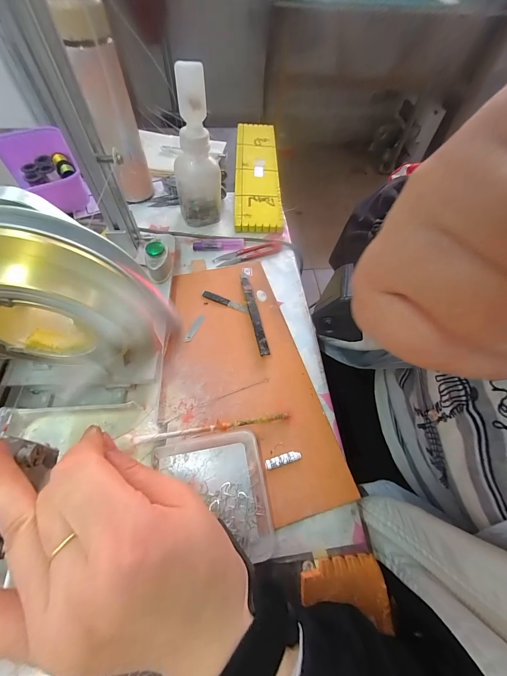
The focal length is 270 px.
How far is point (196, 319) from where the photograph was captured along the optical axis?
35.7 centimetres

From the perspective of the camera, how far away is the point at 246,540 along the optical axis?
0.237 meters

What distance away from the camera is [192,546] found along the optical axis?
129 millimetres

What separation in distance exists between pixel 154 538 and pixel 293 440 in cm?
18.9

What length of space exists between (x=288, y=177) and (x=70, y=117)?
174.6 centimetres

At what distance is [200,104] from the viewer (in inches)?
13.20

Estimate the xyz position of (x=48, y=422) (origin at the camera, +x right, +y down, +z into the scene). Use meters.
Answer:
(-0.197, 0.081, 0.261)

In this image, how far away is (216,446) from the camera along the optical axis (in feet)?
0.904

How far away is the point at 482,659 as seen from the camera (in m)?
0.149

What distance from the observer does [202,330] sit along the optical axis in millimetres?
347

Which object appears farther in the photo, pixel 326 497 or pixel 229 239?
pixel 229 239

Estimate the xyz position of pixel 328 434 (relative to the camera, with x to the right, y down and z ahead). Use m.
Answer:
(0.079, 0.101, 0.288)

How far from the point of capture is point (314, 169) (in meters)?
1.840

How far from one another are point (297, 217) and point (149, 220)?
128.3 centimetres

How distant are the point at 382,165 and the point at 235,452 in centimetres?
204.3

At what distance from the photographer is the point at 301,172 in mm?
1803

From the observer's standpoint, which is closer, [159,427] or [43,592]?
[43,592]

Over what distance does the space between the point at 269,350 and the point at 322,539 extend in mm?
189

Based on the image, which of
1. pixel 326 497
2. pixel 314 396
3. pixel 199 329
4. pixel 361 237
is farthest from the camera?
pixel 199 329

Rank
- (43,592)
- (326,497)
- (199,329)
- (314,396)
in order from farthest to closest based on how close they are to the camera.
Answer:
(199,329) → (314,396) → (326,497) → (43,592)

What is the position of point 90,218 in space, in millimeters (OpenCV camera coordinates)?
(-272, -200, 456)

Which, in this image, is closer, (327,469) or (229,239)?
(327,469)

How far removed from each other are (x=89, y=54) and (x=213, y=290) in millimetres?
298
